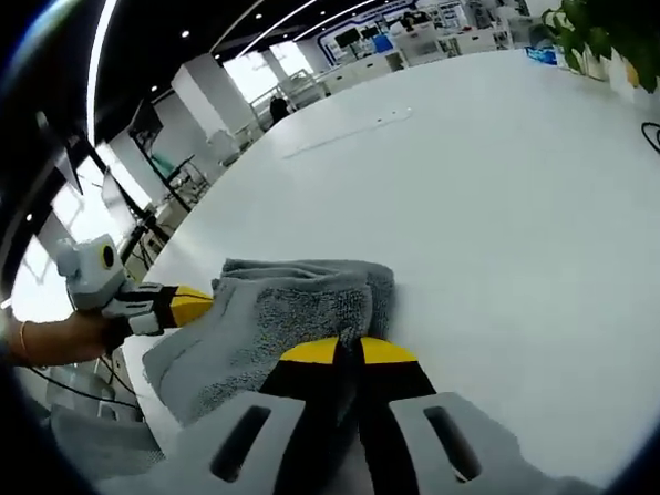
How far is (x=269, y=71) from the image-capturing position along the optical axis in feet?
15.647

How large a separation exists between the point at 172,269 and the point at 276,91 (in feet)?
9.690

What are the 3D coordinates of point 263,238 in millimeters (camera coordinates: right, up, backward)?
(-88, 11, -299)

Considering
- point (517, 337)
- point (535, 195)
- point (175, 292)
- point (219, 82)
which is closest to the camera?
point (517, 337)

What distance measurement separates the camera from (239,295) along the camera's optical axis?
18.2 centimetres

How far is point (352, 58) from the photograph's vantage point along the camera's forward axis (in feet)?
14.213

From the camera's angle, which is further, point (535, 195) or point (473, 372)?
point (535, 195)

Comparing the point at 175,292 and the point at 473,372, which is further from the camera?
the point at 175,292

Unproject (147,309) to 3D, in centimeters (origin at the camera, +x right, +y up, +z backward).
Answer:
(-18.3, -6.5, -17.6)

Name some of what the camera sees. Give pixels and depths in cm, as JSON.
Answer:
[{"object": "towel", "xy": [275, 308], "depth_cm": 14.5}]

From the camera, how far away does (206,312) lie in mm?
202

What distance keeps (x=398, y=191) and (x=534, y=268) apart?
0.495ft

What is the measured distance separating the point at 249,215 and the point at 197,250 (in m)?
0.147

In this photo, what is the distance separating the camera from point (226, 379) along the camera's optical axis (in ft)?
0.443

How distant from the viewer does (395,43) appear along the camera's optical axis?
1.683 metres

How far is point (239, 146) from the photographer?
3.337 meters

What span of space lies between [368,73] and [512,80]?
2349 mm

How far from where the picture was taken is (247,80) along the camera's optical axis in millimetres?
4337
